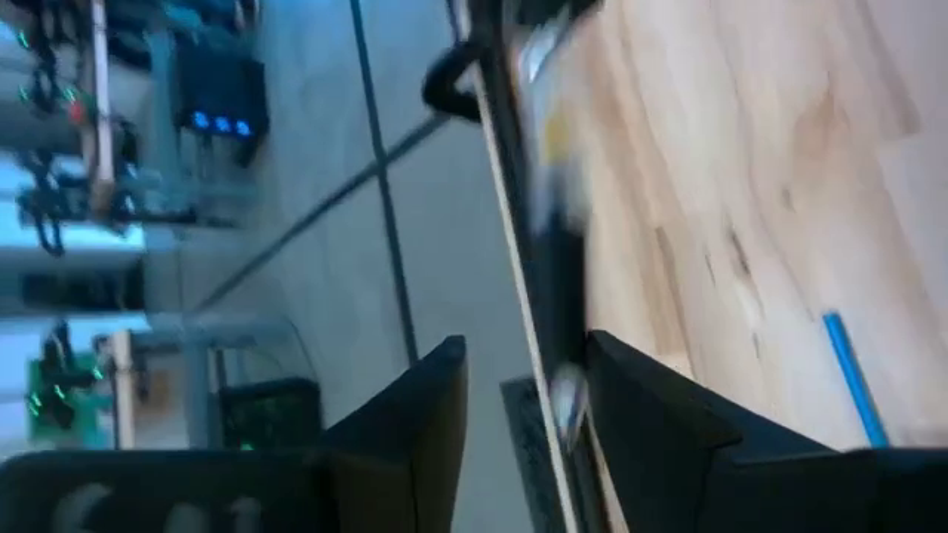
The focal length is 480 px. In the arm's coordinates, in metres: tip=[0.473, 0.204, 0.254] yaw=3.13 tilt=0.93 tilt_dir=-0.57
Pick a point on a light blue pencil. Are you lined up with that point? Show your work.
Light blue pencil: at (856, 376)
Where the gripper would land, going straight down: (825, 330)
Error right in the image ≈ 0.013 m
Error up in the image ≈ -0.025 m
Image right, in the arm's axes = (cos(yaw), sin(yaw)) = (cos(3.13), sin(3.13)) = (-1.000, 0.012)
Image up, in the arm's axes = (-sin(yaw), cos(yaw)) = (-0.012, -1.000)
Move = error right × image right + error up × image up = 0.013 × (-1.000, 0.012) + (-0.025) × (-0.012, -1.000) = (-0.013, 0.025) m
Goal = tip + move = (0.473, 0.204) + (-0.013, 0.025) = (0.460, 0.229) m
Length of the move = √((-0.013)² + 0.025²) = 0.028 m
Lined up (within 0.02 m)? 0.028 ≥ 0.02, so no
